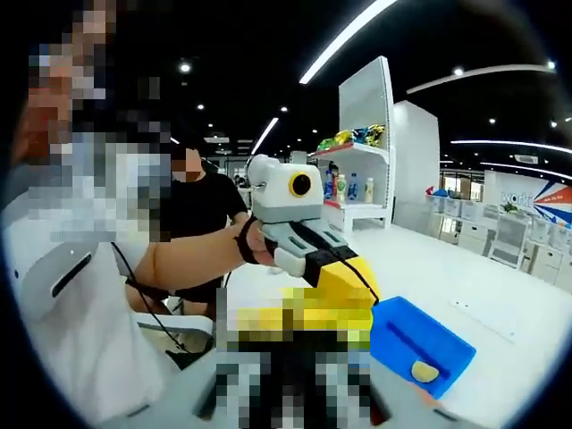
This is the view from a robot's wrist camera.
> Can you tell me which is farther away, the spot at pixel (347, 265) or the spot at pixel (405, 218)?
the spot at pixel (405, 218)
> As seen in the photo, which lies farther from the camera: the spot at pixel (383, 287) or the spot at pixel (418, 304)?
the spot at pixel (383, 287)
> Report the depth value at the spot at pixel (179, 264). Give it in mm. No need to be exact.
about 287 mm
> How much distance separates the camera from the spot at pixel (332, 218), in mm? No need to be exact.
about 1203 mm
